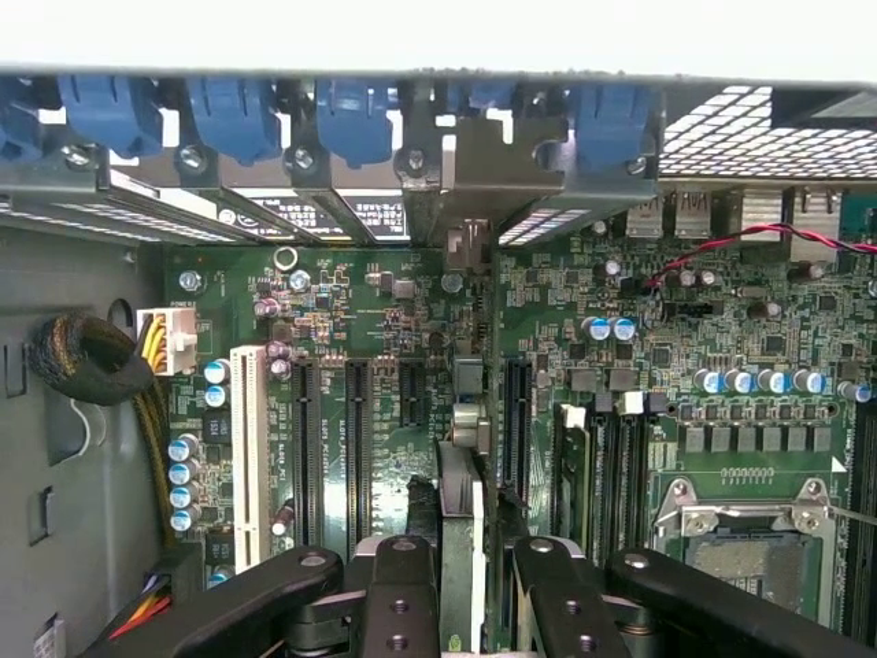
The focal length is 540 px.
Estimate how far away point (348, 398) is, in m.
0.21
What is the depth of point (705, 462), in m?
0.22
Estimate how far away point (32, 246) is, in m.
0.15
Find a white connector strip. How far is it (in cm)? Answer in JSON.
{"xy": [248, 359], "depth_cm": 19.7}
